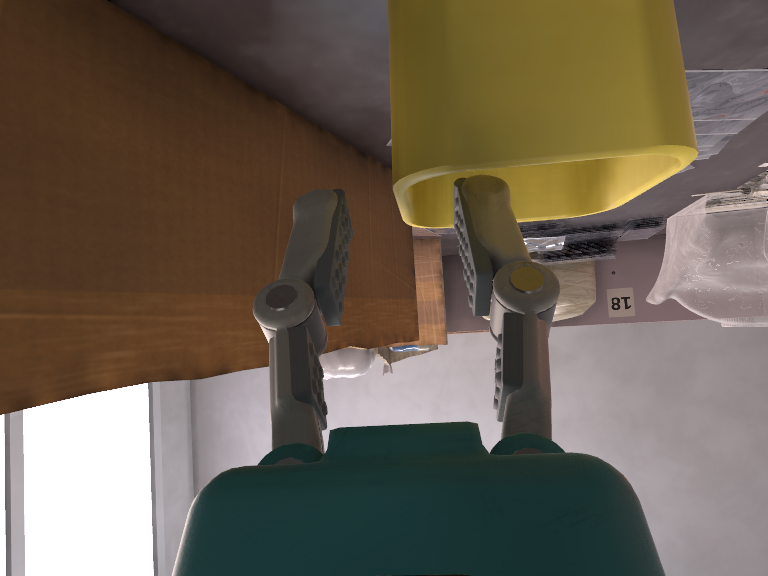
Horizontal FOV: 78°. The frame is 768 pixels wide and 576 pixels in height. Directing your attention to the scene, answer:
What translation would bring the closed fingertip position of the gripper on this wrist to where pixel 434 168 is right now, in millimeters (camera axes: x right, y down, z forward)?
(5, -9, -28)

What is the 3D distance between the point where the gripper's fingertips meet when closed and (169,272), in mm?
102

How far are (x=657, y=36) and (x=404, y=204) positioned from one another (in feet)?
0.196

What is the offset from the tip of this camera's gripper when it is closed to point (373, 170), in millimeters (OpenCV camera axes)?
(-12, -70, 218)

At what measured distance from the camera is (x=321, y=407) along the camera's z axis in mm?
91

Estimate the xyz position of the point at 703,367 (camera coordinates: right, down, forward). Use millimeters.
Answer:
(1347, 335, 1995)

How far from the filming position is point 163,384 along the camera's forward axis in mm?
2564

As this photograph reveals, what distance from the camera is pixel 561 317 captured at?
812mm

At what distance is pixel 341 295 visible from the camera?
4.43 inches

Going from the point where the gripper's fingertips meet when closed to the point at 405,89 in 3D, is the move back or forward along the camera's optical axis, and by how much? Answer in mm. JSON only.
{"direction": "back", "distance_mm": 23}

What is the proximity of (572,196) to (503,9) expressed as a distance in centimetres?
6.8

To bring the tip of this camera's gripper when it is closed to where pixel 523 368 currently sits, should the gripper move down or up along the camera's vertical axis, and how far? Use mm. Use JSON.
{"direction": "down", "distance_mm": 28}

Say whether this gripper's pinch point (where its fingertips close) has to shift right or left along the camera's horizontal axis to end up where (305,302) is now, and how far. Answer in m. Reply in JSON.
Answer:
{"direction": "left", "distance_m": 0.020}

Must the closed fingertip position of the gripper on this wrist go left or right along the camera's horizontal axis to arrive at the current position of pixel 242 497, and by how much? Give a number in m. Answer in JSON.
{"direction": "left", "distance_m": 0.022}

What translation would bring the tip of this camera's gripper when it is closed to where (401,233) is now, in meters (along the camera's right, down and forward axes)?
(0.009, -0.029, 0.253)

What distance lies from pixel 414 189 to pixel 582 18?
63 mm

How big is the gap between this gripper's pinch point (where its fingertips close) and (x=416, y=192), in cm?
2.8

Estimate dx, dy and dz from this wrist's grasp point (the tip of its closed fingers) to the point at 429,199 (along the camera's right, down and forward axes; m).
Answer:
(0.010, -0.014, 0.028)

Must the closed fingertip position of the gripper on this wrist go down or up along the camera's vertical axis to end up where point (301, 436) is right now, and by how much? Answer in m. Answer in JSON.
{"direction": "down", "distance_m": 0.039}

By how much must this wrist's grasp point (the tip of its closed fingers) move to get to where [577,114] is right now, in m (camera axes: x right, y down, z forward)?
(0.031, -0.018, -0.031)
